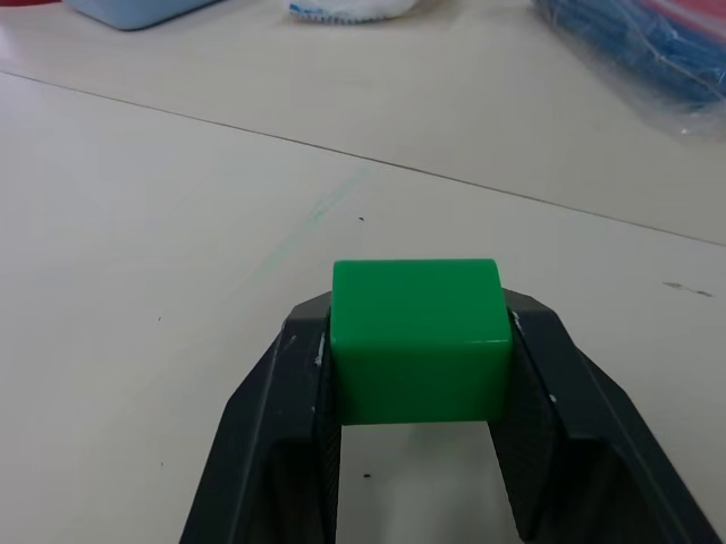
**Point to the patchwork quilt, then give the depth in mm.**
Can't see any patchwork quilt.

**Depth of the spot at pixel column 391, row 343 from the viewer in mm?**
69

